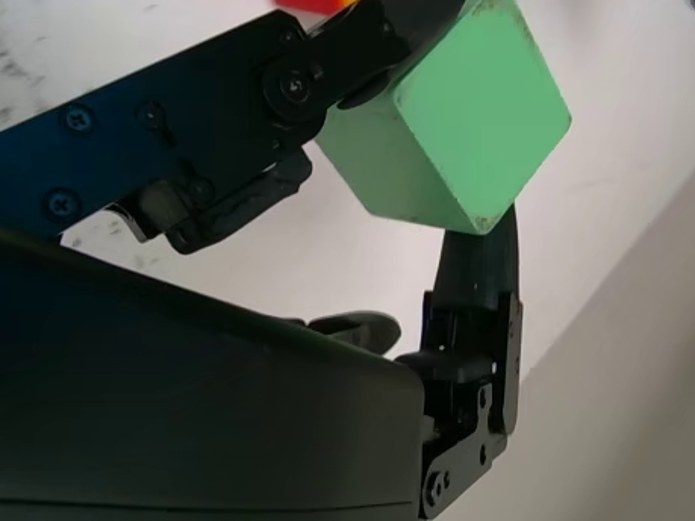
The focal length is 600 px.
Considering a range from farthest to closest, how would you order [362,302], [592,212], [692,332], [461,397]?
[692,332], [592,212], [362,302], [461,397]

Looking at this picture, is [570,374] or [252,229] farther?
[570,374]

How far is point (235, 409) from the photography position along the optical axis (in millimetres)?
69

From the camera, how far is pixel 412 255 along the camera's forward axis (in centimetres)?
46.2

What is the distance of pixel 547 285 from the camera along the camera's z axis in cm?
66.8

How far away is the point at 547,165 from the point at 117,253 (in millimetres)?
403

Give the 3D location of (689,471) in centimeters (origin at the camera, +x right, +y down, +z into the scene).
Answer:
(42.9, 26.5, 73.9)

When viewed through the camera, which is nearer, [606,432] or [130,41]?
[130,41]

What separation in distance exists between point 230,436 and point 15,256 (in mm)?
30

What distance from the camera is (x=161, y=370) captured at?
6.3 cm

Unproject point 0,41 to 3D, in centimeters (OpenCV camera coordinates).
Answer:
(-13.1, -8.3, 22.4)

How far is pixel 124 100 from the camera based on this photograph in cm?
7.5

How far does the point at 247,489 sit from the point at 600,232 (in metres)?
0.717

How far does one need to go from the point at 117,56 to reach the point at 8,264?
22.9cm

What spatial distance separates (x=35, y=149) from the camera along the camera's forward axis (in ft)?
0.226

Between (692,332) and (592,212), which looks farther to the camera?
(692,332)

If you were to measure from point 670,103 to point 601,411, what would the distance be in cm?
39.7

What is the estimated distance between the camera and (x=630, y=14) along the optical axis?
534mm

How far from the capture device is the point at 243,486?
70 millimetres

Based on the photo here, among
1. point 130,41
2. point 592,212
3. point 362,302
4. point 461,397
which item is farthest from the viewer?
point 592,212

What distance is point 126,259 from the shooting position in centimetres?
29.3

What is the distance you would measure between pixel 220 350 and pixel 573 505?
2.530 ft

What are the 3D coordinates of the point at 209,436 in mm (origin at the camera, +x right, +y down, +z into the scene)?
(-15, 19, 67)
